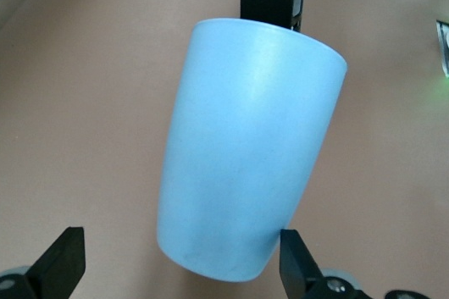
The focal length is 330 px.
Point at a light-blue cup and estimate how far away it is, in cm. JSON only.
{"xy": [260, 85], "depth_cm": 13.4}
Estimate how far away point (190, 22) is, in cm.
64.9
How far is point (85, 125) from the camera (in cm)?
50.4
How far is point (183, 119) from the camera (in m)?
0.151
